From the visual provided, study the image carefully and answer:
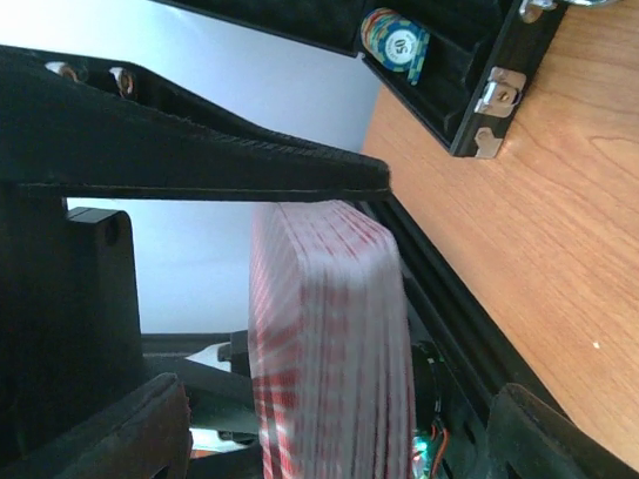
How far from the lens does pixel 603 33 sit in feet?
0.734

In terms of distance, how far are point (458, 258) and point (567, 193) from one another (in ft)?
0.339

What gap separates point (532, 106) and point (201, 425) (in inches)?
9.76

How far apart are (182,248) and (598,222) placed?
0.477 meters

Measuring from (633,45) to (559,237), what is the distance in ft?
0.320

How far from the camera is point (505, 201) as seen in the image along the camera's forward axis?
28.5 centimetres

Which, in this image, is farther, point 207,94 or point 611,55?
point 207,94

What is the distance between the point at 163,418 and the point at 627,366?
0.205 meters

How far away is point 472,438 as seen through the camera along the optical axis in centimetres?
29.1

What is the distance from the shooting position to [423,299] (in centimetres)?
36.5

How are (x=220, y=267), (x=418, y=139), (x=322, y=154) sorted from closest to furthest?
1. (x=322, y=154)
2. (x=418, y=139)
3. (x=220, y=267)

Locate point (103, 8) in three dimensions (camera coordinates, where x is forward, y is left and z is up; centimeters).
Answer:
(43.1, 19.9, 21.3)

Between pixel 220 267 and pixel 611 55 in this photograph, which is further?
pixel 220 267

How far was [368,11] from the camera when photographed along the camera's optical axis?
1.379ft

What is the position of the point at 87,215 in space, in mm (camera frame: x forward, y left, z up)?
(124, 61, 6)

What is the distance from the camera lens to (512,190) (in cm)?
27.9

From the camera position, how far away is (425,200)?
37.7cm

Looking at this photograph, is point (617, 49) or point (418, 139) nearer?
point (617, 49)

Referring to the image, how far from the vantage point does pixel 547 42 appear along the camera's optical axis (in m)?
0.255

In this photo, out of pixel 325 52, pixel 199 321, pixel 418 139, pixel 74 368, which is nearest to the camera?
pixel 74 368

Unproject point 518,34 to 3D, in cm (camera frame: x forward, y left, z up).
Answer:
(24.7, -10.9, 11.2)

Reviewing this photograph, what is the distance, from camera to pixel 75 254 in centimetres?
11.6

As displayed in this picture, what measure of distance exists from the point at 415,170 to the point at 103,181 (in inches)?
13.64
